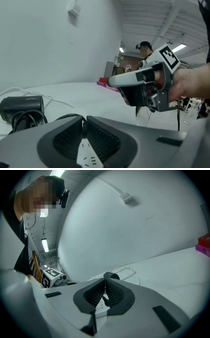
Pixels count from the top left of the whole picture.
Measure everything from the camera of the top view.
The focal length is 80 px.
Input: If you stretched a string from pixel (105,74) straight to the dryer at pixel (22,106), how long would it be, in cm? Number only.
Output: 138.5
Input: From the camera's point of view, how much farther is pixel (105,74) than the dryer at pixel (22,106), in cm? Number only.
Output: 135.2
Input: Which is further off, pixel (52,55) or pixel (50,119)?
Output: pixel (52,55)
